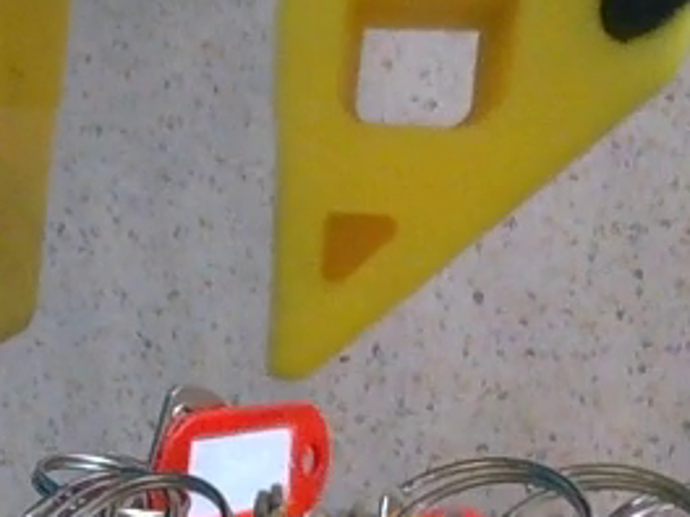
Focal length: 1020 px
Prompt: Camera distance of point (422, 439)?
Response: 0.322 metres

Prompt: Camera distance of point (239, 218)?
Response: 0.352 metres

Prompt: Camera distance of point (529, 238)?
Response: 0.314 metres

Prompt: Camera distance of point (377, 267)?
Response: 0.072 metres

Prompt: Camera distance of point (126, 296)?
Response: 0.366 metres

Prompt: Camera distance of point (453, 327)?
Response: 0.321 metres

